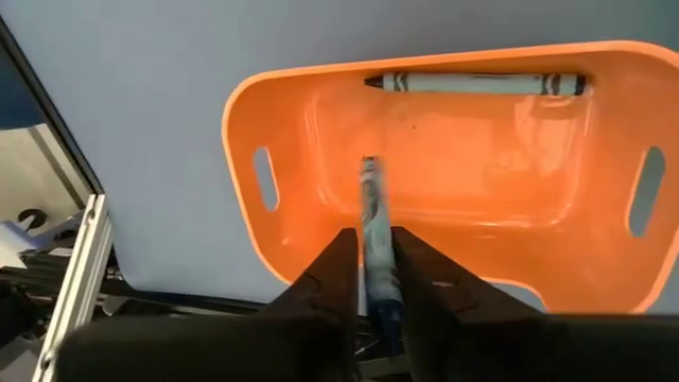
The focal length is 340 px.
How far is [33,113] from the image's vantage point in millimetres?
264

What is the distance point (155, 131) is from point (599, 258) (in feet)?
0.833

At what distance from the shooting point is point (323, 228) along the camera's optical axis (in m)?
0.196

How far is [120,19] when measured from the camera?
19.8cm

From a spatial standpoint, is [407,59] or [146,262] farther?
[146,262]

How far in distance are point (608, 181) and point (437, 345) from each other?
0.382 feet

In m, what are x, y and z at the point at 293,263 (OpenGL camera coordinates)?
(-0.023, -0.036, -0.174)

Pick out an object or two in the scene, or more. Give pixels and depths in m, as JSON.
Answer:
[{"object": "blue-grey crayon", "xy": [371, 218], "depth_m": 0.103}, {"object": "orange tray", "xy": [297, 138], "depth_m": 0.183}]

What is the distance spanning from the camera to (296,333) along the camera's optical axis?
1.38 inches

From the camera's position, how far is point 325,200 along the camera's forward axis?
0.662 feet

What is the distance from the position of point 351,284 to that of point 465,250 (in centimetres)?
10.8

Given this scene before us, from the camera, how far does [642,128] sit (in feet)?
0.376

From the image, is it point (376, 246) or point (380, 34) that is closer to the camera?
point (376, 246)

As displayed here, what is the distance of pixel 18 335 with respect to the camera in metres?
0.422

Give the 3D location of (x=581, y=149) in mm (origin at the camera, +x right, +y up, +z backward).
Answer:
(104, 18, -147)

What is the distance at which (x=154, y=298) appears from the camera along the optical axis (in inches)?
12.71

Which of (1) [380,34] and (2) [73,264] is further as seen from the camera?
(2) [73,264]

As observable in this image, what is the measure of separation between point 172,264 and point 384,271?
26.4 cm
